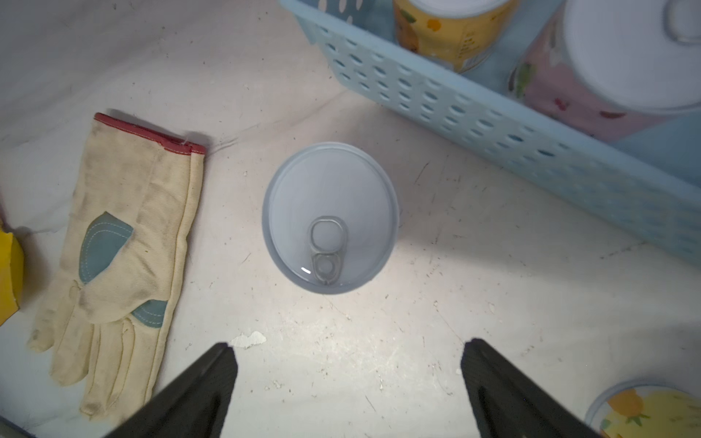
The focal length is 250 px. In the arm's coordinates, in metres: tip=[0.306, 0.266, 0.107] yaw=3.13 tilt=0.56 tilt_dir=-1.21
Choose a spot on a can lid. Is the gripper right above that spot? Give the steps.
Can lid: pixel (329, 204)
Going straight down, the gripper lands at: (374, 293)
Offset right in the picture: about -0.018 m
Offset up in the picture: about 0.058 m
Picture right, in the arm's axes = (cos(yaw), sin(yaw)) = (cos(3.13), sin(3.13)) = (-1.000, 0.012)
Picture up, in the arm's axes = (-sin(yaw), cos(yaw)) = (-0.012, -1.000)
Move = offset right * picture right + offset up * picture up = -0.018 * (-1.000, 0.012) + 0.058 * (-0.012, -1.000) = (0.017, -0.058) m
Goal = tip + move = (0.306, 0.266) + (0.017, -0.058) = (0.323, 0.208) m
Length of the move = sqrt(0.017^2 + (-0.058)^2) = 0.060 m
Lined up (within 0.02 m)? 0.060 >= 0.02, so no
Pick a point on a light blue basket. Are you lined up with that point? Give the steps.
Light blue basket: pixel (502, 134)
Going straight down, the gripper lands at: (374, 293)
Offset right in the picture: about 0.068 m
Offset up in the picture: about 0.089 m
Picture right, in the arm's axes = (cos(yaw), sin(yaw)) = (cos(3.13), sin(3.13)) = (-1.000, 0.012)
Picture up, in the arm's axes = (-sin(yaw), cos(yaw)) = (-0.012, -1.000)
Move = offset right * picture right + offset up * picture up = 0.068 * (-1.000, 0.012) + 0.089 * (-0.012, -1.000) = (-0.069, -0.088) m
Goal = tip + move = (0.306, 0.266) + (-0.069, -0.088) = (0.237, 0.178) m
Length of the move = sqrt((-0.069)^2 + (-0.088)^2) = 0.112 m
Lined up (within 0.02 m)? 0.112 >= 0.02, so no
